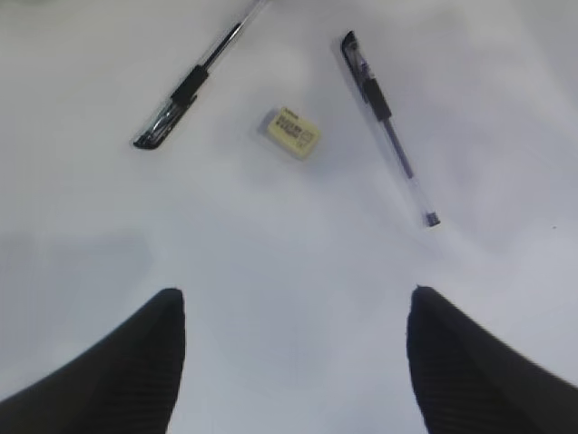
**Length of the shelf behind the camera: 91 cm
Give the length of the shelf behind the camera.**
91 cm

**Could you figure out which of the spot at pixel [267, 422] and the spot at pixel [545, 234] is farther away?**
The spot at pixel [545, 234].

**Verify: the spot at pixel [435, 324] has smaller depth from the camera than the eraser located at [291, 133].**
Yes.

**does the spot at pixel [42, 35] sit further than 12 cm away from the lens**
Yes.

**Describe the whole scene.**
Two pens with clear barrels and black caps and grips lie on a plain white surface. Between them is a small pale yellow block with dark printing on it, which looks like an eraser. Two dark gripper fingers reach in from the bottom corners.

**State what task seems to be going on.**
The gripper seems to be about to pick up one of the small items on the white surface.

